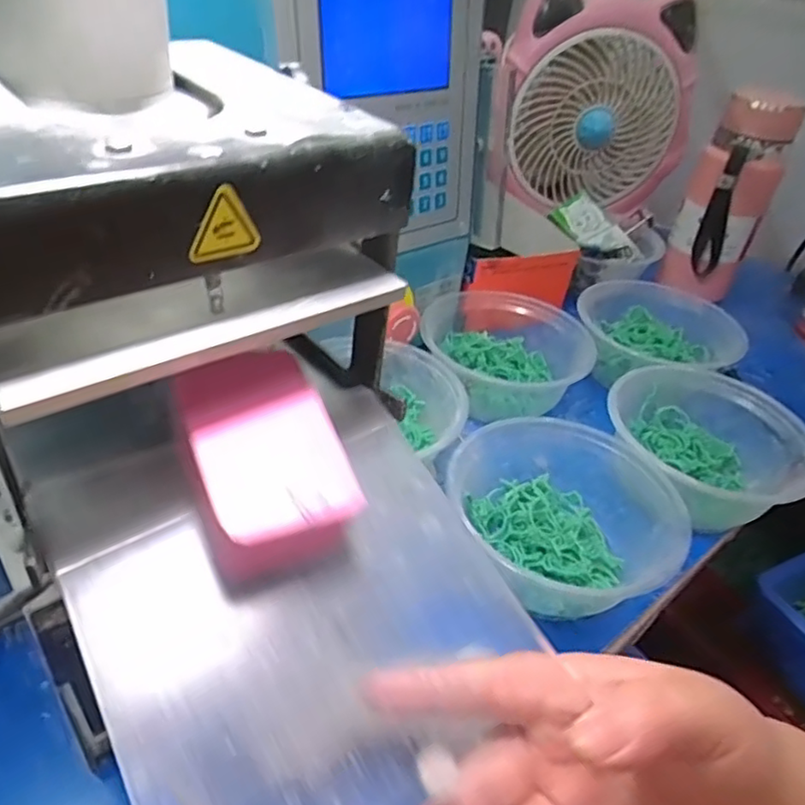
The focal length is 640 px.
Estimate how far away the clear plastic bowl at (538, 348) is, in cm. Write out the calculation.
Edges: (426, 347), (596, 347)
True size ≈ 13.8 cm
Apparent size = 596 − 426 = 170 px
Distance = focal length × true size ÷ apparent size = 640 × 13.8 ÷ 170 = 52.0 cm
